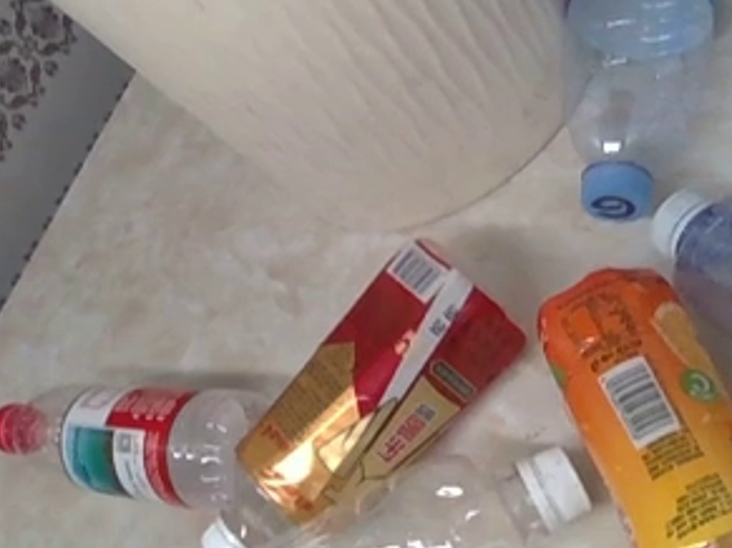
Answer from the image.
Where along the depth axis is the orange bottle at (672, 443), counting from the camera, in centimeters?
About 36 centimeters.

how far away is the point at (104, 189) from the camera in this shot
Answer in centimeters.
About 79 centimeters.

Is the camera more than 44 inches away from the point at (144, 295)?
No.

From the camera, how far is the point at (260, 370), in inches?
About 23 inches.

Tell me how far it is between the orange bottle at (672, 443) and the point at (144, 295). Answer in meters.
About 0.42 meters.

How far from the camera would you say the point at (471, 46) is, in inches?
About 19 inches.

